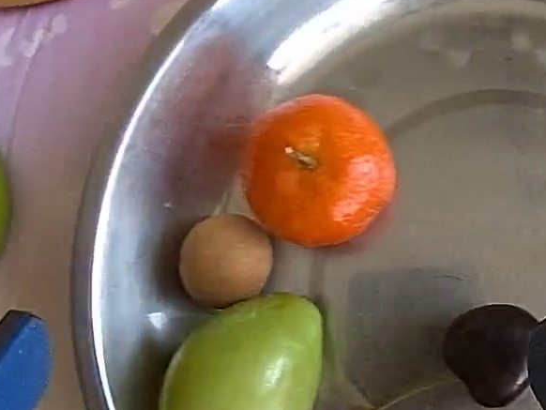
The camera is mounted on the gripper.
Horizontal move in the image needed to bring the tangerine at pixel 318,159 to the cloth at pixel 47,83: left.
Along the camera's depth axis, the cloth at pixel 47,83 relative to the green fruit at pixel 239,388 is farther.
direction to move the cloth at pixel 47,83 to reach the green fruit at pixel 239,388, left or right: right
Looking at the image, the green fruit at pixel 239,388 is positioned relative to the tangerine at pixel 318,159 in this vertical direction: down.
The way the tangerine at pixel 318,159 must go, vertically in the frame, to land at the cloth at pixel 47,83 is up.
